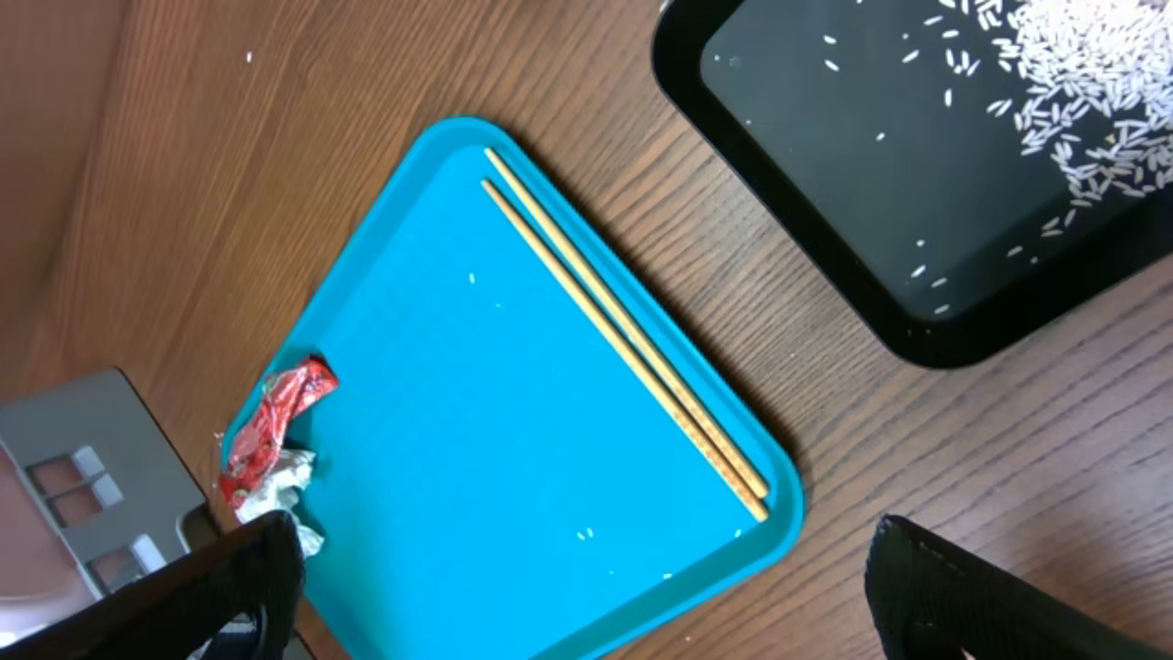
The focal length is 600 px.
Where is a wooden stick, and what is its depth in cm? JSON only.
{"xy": [580, 266], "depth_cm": 32.7}
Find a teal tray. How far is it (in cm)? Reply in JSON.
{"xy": [526, 514], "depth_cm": 39.2}
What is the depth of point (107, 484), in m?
0.52
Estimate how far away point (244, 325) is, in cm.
47.9
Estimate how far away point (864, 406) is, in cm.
28.7
